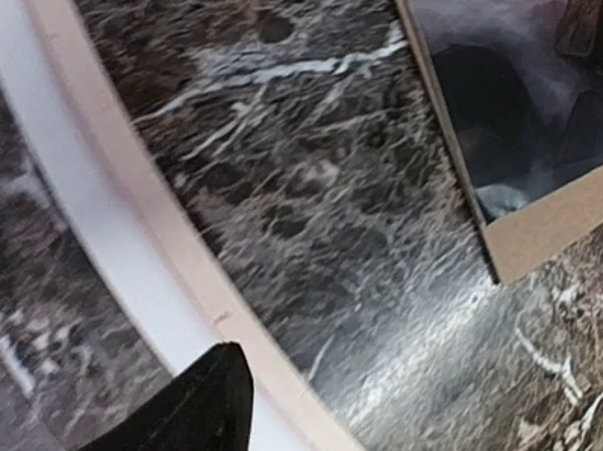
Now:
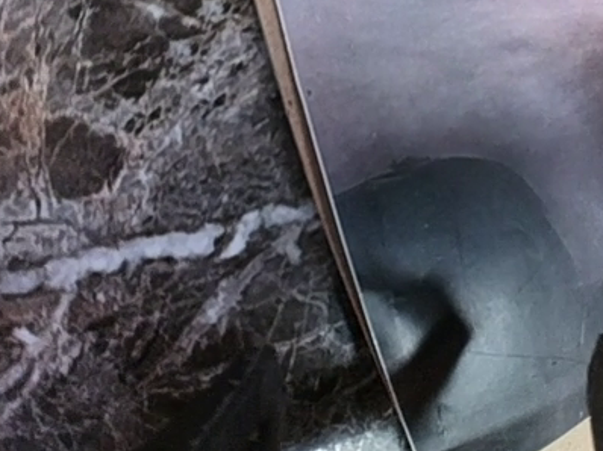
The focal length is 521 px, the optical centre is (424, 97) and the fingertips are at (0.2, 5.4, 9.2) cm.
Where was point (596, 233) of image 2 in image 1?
[546, 90]
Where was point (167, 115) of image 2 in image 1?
[313, 11]
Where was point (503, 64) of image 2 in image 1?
[494, 8]
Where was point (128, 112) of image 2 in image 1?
[295, 9]
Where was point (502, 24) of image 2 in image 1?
out of view
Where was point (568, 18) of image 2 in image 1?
out of view
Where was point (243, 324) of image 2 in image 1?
[344, 104]
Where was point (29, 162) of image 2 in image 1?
[250, 27]
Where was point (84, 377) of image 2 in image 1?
[266, 127]
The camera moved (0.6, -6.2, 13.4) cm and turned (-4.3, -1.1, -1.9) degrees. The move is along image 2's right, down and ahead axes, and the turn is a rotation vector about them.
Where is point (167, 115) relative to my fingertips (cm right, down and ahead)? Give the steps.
In image 1: (313, 11)
Lens distortion: too large to triangulate
Depth by eye ≈ 9.4 cm
Right of the camera ≈ -5.1 cm
Down from the camera ≈ 0.4 cm
Offset = (right, down, depth) − fingertips = (-5.1, 0.4, 9.4) − (0.2, 5.4, 9.2) = (-5.3, -5.0, 0.2) cm
Is that point where the fingertips would close? no
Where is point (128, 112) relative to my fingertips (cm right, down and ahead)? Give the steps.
In image 1: (295, 9)
Lens distortion: too large to triangulate
Depth by eye ≈ 9.1 cm
Right of the camera ≈ -5.8 cm
Down from the camera ≈ 0.3 cm
Offset = (right, down, depth) − fingertips = (-5.8, 0.3, 9.1) − (0.2, 5.4, 9.2) = (-6.0, -5.1, -0.1) cm
Is that point where the fingertips would close? no
